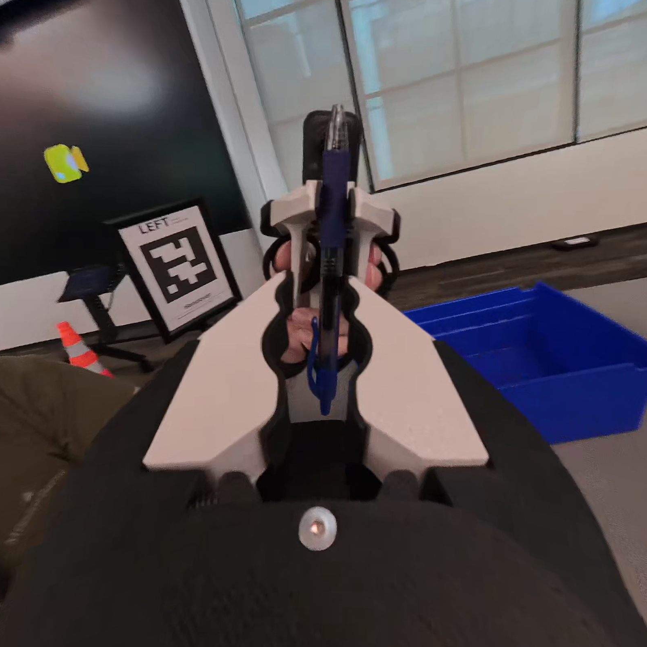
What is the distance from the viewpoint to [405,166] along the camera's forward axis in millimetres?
2572

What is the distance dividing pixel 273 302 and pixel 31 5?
180.1 centimetres

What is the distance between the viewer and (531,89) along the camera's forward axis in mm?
2264

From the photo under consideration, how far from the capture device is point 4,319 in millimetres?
3073

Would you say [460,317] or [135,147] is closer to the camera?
[460,317]

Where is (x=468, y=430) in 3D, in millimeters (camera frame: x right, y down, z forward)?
(31, 22, 71)

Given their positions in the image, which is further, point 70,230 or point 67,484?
point 70,230

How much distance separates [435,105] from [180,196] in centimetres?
209.6

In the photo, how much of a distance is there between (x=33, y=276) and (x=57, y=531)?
83.85 inches

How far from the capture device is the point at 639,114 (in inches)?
89.04

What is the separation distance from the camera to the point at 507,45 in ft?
7.084

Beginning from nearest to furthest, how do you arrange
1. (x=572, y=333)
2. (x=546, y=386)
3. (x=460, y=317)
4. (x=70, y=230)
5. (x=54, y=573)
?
1. (x=54, y=573)
2. (x=546, y=386)
3. (x=572, y=333)
4. (x=460, y=317)
5. (x=70, y=230)

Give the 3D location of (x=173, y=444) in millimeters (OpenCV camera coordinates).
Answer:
(-30, 24, 68)

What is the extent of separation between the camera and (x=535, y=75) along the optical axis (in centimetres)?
222.4

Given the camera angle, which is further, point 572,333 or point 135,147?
point 135,147

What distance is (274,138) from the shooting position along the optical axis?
2.556m

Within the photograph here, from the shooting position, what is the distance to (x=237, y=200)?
1.322 meters

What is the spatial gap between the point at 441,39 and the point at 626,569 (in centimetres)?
297.7

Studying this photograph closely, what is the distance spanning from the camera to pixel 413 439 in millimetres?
69

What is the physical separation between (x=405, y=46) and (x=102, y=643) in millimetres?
3039

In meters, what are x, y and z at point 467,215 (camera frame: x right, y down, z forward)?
(1.195, -0.905, 2.652)

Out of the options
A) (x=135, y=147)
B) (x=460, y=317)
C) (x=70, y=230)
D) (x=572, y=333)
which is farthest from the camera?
(x=70, y=230)

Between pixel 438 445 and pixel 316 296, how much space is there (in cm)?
15.9
